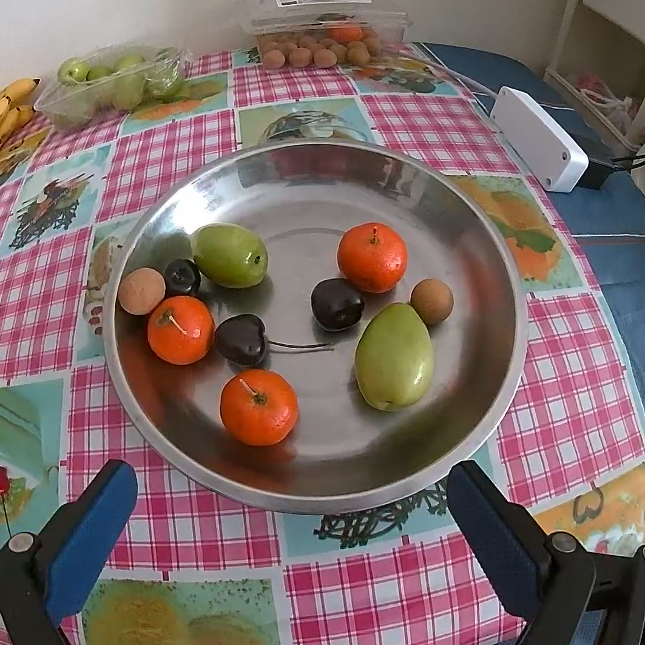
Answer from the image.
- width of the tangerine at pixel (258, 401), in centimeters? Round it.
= 4
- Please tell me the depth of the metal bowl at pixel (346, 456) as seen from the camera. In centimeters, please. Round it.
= 18
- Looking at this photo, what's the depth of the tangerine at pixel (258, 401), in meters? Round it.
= 0.17
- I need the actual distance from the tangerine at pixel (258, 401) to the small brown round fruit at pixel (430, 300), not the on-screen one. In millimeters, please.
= 106
